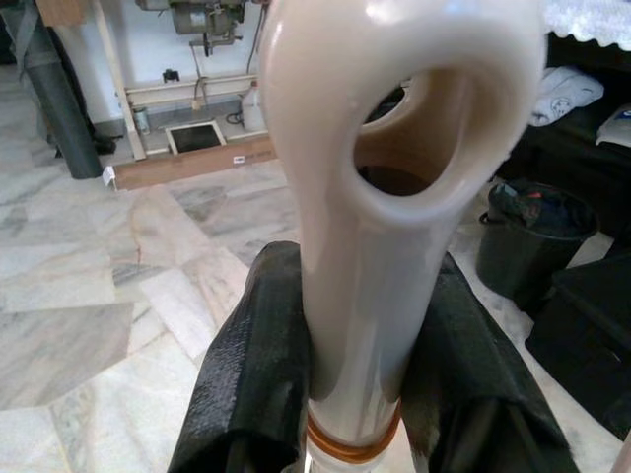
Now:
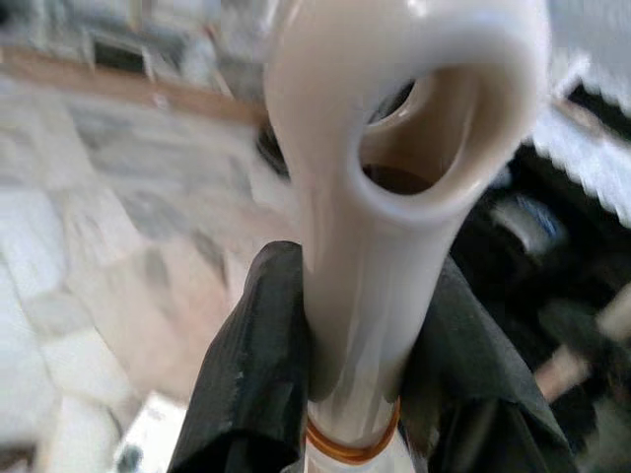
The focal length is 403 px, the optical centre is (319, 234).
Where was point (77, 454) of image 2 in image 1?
out of view
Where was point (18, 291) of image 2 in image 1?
[186, 353]
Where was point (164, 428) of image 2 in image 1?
hidden
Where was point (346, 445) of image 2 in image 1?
on the gripper
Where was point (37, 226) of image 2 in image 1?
[183, 297]
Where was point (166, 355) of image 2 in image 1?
hidden
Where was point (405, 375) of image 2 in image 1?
on the gripper
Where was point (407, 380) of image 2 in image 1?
on the gripper
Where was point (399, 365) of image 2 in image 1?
on the gripper
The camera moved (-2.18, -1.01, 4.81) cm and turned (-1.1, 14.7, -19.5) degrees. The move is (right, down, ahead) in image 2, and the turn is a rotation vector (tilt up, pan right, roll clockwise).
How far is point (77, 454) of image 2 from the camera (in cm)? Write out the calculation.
In image 1: out of view, so can't triangulate
Depth ≈ 74.0 cm
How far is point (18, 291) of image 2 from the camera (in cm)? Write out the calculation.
In image 1: (186, 353)
Lens distortion: small
Corrected for the turn = (186, 353) rotated by (1.1, -14.7, 19.5) degrees = (23, 284)
Disparity in y = 284 − 291 = -7 px, too small to triangulate
Depth ≈ 88.4 cm
